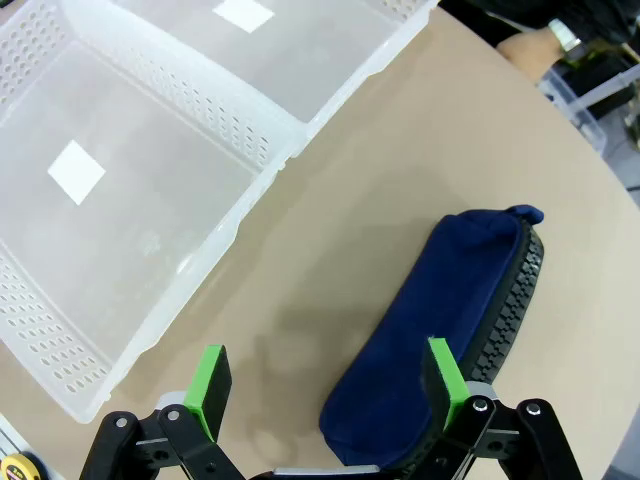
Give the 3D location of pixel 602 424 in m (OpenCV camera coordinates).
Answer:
(0.327, 0.205, 0.292)

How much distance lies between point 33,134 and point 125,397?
0.24 m

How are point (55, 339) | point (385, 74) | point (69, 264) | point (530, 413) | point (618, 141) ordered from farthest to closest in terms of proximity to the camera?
point (618, 141) > point (385, 74) > point (69, 264) > point (55, 339) > point (530, 413)

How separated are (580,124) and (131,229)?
193.3 centimetres

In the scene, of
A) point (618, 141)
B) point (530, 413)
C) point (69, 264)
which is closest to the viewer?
point (530, 413)

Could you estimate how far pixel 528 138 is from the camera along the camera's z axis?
1.045 feet

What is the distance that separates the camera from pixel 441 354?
12.1cm

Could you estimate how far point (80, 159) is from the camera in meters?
0.25

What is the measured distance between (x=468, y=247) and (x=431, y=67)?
185 millimetres

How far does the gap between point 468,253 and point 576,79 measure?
1.76 metres

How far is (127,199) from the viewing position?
249mm

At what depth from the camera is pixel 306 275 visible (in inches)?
10.40

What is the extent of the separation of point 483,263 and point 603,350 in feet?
0.80

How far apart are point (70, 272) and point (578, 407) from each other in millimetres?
492

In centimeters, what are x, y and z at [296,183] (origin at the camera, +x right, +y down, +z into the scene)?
(-1.8, -4.9, 27.3)

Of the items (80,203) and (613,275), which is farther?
(613,275)

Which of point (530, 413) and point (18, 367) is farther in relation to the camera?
point (18, 367)

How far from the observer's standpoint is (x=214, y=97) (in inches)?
8.60

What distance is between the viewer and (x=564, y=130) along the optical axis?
1.088 ft

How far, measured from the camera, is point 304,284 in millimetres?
263

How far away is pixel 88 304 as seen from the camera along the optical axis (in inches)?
9.16

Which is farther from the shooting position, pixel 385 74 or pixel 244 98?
pixel 385 74

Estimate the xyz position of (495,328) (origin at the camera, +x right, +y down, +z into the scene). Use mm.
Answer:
(97, 45, 183)
